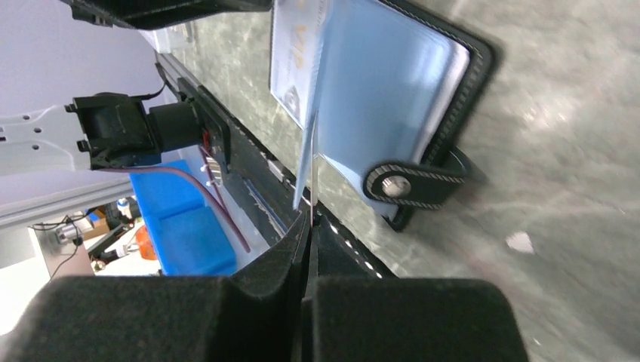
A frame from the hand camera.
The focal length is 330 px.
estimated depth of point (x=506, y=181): 0.12 m
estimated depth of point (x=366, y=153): 0.17 m
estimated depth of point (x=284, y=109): 0.25 m
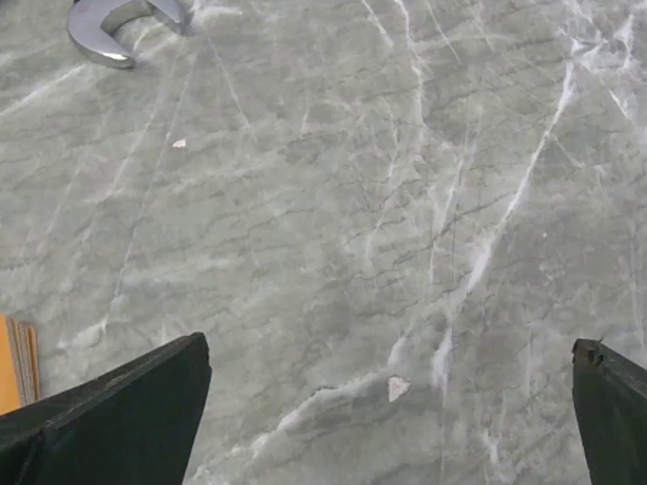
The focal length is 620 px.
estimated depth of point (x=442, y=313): 0.22 m
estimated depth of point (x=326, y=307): 0.22 m
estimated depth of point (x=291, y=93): 0.27 m
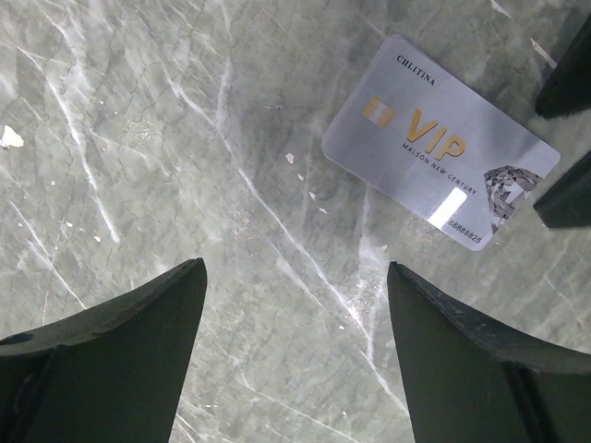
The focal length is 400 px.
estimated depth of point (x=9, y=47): 0.18 m
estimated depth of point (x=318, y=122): 0.18 m
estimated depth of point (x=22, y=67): 0.18 m
